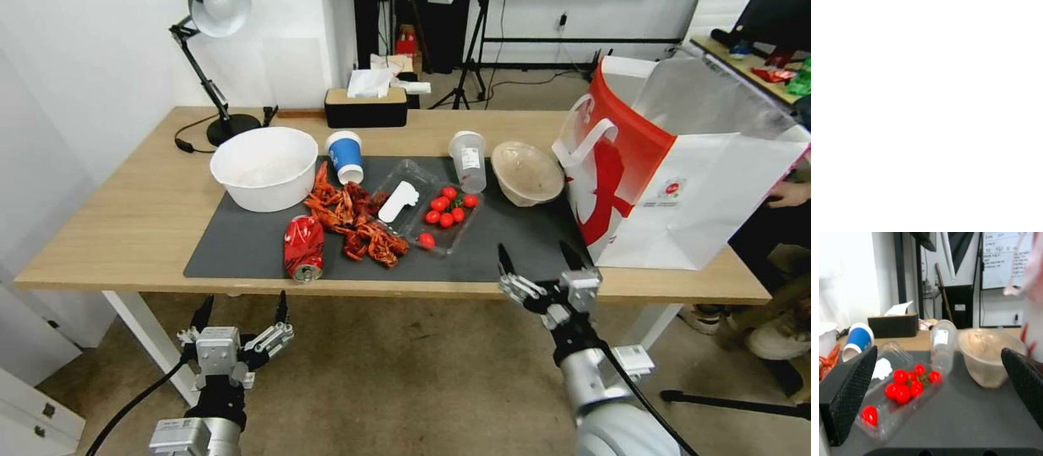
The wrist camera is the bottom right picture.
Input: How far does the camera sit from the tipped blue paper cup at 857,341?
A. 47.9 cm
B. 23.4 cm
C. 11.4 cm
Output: A
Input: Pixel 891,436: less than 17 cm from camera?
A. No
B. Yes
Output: A
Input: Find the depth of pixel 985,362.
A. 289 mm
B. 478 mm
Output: A
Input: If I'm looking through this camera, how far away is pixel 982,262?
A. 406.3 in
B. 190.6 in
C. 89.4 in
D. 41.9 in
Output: C
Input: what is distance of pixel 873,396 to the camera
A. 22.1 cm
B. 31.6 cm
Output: B
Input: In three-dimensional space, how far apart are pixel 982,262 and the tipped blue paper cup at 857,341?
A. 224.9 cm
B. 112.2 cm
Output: A
